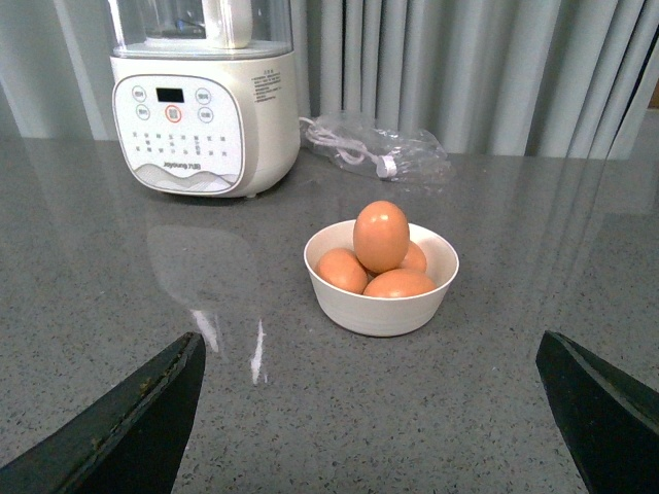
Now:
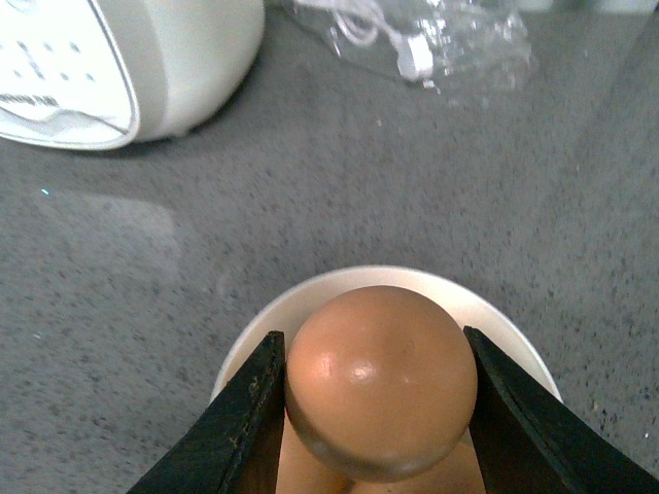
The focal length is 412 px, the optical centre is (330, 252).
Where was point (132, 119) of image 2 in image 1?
[238, 176]
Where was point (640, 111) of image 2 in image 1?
[514, 193]
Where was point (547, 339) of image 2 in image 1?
[460, 268]
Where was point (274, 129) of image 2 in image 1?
[306, 196]
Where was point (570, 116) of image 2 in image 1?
[475, 194]
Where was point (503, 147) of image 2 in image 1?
[437, 205]
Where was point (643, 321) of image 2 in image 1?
[509, 263]
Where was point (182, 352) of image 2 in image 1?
[270, 273]
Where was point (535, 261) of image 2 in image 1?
[455, 244]
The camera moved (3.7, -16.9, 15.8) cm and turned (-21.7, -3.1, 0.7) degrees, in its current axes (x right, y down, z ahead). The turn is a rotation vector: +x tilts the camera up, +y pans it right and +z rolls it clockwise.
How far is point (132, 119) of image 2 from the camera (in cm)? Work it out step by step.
Match in image 1: (238, 176)
Lens distortion: small
With the camera's turn undone = (238, 176) rotated by (21.7, 3.1, -0.7) degrees = (247, -4)
Parallax in y = -4 - 119 = -123 px
Pixels from centre = -4 - 252 = -256 px
Depth = (focal length * move down - pixels from centre * move ahead) / parallax = (412 * (-16.9) - (-256) * 15.8) / (-123) = (-6962.8 - (-4044.8)) / (-123) = -2918 / (-123) = 23.7 cm
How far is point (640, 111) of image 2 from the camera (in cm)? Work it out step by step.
Match in image 1: (514, 193)
Lens distortion: small
With the camera's turn undone = (514, 193) rotated by (21.7, 3.1, -0.7) degrees = (569, 8)
Parallax in y = 8 - 111 = -103 px
Pixels from centre = 8 - 252 = -244 px
Depth = (focal length * move down - pixels from centre * move ahead) / parallax = (412 * (-16.9) - (-244) * 15.8) / (-103) = (-6962.8 - (-3855.2)) / (-103) = -3107.6 / (-103) = 30.2 cm
